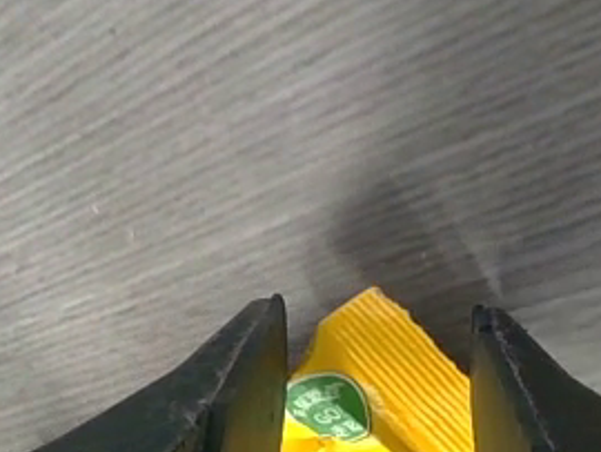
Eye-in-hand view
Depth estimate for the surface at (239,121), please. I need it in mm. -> 157 millimeters.
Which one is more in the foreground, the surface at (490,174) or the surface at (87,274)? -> The surface at (490,174).
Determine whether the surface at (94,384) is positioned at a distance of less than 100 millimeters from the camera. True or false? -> False.
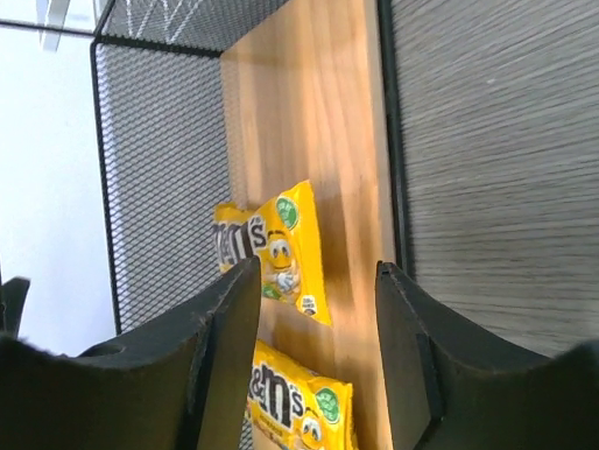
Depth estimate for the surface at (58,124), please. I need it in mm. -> 725 millimeters.
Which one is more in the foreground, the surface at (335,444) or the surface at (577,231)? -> The surface at (577,231).
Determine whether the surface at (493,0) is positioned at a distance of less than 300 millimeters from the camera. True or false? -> True.
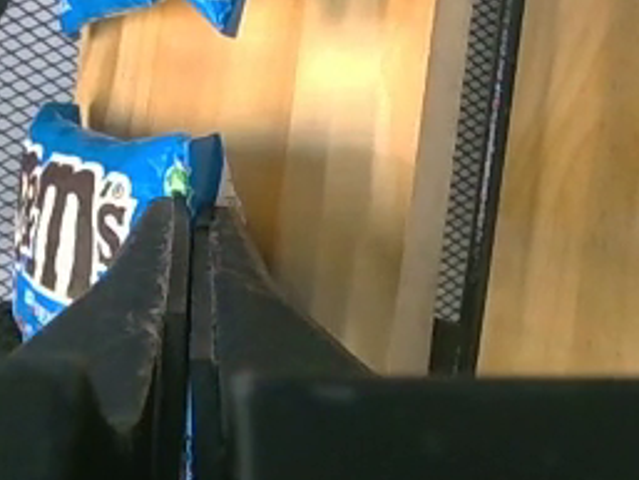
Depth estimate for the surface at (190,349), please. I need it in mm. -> 92 millimeters.
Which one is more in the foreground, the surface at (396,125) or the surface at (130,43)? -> The surface at (396,125).
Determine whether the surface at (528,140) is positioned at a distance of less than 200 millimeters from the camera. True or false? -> False.
